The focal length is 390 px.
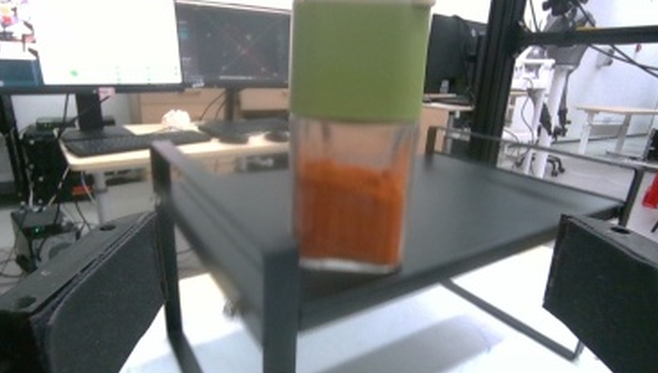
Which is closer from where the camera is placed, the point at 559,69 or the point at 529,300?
the point at 529,300

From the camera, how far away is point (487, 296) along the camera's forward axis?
1.479 ft

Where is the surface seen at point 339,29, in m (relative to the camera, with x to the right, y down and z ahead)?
(0.004, -0.062, 0.157)

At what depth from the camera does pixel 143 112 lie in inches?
90.79

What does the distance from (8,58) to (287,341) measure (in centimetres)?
141.0

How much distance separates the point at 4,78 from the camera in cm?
112.4

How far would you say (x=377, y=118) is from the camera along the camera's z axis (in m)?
0.167

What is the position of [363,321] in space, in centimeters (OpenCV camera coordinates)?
(3.4, 13.6, 39.1)

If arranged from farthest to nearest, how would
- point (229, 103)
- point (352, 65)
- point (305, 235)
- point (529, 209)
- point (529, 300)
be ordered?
point (229, 103) → point (529, 300) → point (529, 209) → point (305, 235) → point (352, 65)

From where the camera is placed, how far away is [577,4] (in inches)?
44.71

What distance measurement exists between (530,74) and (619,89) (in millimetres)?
3065

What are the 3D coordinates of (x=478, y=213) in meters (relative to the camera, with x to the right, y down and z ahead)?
(0.107, 0.019, 0.284)

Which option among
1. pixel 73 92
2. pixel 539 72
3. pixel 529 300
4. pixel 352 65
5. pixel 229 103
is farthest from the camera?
pixel 539 72

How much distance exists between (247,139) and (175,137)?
247 millimetres

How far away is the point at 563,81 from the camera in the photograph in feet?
8.929

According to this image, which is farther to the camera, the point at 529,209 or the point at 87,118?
the point at 87,118

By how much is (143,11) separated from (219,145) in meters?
0.520

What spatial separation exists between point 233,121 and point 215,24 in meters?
0.390

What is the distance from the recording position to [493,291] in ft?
1.520

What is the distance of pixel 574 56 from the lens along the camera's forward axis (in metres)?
2.682

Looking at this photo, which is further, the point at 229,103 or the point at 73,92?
the point at 229,103

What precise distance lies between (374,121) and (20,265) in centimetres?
148.3

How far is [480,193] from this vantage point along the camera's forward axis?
0.333 metres
